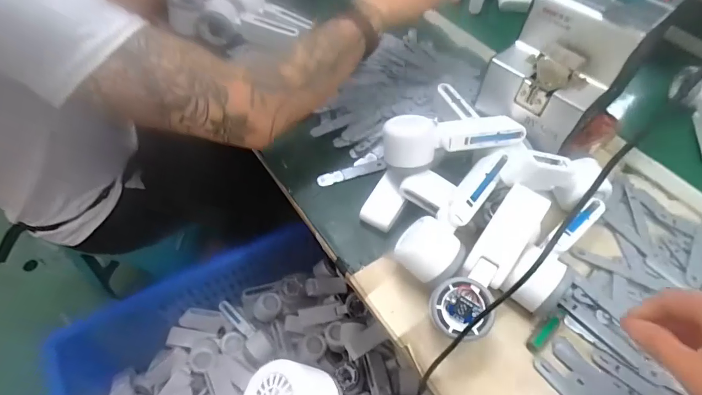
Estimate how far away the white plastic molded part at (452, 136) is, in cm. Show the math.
Edges: (382, 139), (523, 139)
Actual size ≈ 16.5 cm
Apparent size = 523 - 382 = 141 px
Focal length ≈ 400 px
Depth = focal length · actual size / apparent size = 400 · 16.5 / 141 = 46.8 cm
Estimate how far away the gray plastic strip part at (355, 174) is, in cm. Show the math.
Edges: (316, 182), (385, 163)
Actual size ≈ 9.5 cm
Apparent size = √((385 - 316)² + (182 - 163)²) = 72 px
Depth = focal length · actual size / apparent size = 400 · 9.5 / 72 = 52.8 cm
